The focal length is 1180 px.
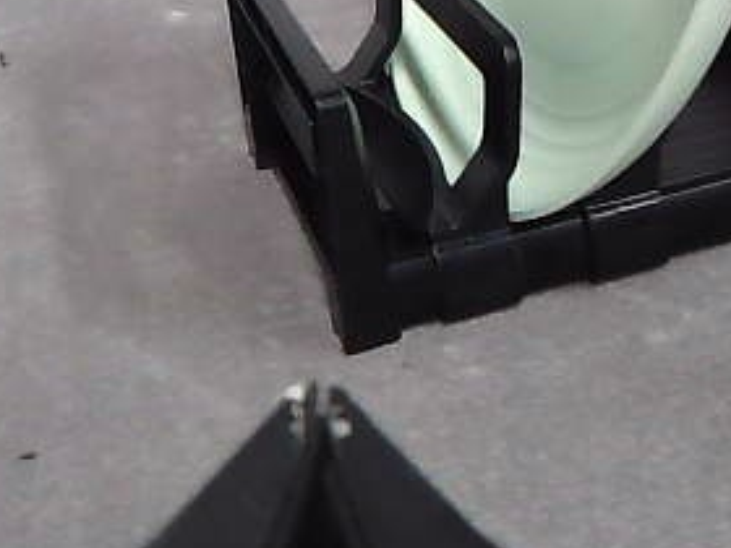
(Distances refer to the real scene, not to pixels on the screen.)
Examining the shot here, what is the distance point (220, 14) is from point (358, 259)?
0.808ft

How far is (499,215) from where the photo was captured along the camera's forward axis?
0.34 m

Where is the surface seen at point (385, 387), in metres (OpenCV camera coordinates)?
(0.005, 0.030, 0.322)

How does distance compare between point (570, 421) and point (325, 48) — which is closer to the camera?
point (570, 421)

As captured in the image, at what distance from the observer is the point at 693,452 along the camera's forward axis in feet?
0.97

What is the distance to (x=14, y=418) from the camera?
32.3cm

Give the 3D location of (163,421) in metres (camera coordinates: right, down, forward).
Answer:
(-0.054, 0.039, 0.318)

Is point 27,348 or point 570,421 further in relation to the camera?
point 27,348

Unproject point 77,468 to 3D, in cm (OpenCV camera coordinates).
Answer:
(-7.4, 5.0, 30.6)

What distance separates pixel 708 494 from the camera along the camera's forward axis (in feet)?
0.93

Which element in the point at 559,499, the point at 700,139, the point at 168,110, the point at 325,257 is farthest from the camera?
the point at 168,110

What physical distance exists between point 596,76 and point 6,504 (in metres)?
0.20

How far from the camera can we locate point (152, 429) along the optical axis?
31.6 cm

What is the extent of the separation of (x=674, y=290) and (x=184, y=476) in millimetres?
148

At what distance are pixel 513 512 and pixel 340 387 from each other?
2.41 inches

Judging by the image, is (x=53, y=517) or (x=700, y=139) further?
(x=700, y=139)

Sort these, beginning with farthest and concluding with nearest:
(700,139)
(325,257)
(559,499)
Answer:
(700,139) → (325,257) → (559,499)

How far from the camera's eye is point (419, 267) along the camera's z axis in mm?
332

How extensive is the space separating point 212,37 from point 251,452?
1.384 ft

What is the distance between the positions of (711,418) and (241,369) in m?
0.12

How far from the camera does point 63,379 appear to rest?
0.33 m

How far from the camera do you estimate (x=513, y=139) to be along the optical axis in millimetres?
323

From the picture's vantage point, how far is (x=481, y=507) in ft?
0.94
